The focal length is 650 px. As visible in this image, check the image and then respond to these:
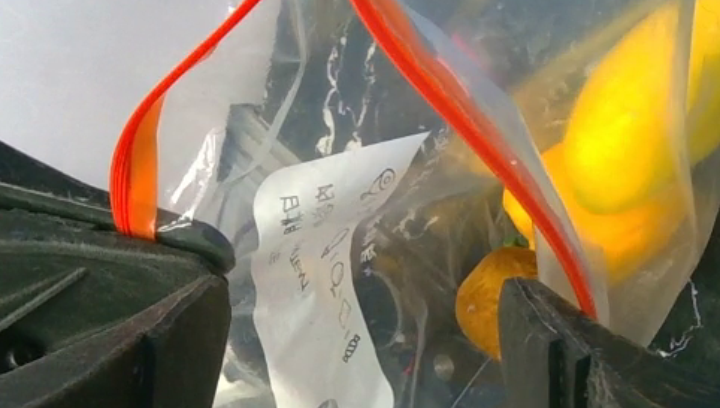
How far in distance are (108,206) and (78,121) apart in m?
0.499

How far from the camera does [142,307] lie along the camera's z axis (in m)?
0.177

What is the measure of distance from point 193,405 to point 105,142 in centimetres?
57.8

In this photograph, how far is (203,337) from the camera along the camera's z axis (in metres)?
0.130

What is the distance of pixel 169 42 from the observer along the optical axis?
63.5 centimetres

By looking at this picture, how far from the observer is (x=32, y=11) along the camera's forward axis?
555 millimetres

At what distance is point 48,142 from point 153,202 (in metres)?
0.510

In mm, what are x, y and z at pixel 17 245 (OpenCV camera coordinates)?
(-83, 10, 162)

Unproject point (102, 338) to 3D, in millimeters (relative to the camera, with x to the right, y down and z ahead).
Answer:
(-41, 22, 106)

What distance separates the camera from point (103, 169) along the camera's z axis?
663 mm

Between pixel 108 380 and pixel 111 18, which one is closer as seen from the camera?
pixel 108 380

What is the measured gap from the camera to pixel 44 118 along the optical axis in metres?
0.605

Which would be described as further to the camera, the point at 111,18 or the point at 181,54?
the point at 181,54

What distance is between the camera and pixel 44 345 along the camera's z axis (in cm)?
18.6

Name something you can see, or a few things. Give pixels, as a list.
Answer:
- yellow oval fruit (660,90)

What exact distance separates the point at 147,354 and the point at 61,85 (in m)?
0.567

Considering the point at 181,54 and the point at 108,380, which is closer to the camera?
the point at 108,380

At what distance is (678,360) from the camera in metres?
0.342
